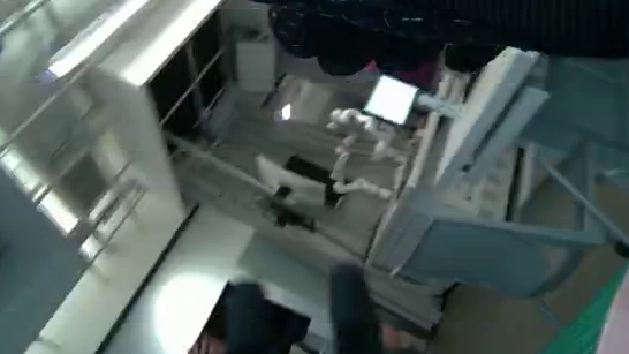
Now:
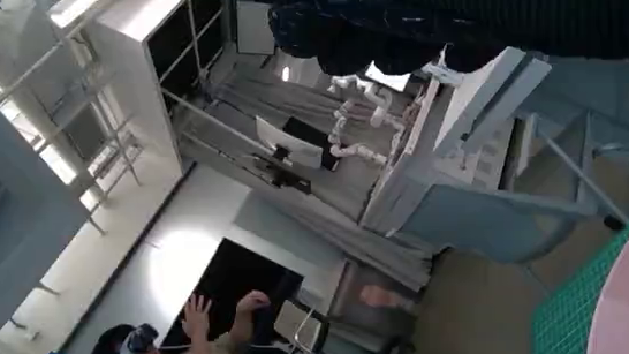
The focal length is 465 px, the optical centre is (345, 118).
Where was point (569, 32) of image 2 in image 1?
on the gripper
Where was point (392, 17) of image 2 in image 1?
on the gripper
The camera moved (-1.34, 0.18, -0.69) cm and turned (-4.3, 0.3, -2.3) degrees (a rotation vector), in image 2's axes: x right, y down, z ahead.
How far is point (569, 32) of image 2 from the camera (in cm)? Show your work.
Match in image 1: it moves with the camera, so can't triangulate
Depth by eye ≈ 6.6 cm
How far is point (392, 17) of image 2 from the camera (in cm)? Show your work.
Match in image 1: it moves with the camera, so can't triangulate
Depth by eye ≈ 7.8 cm
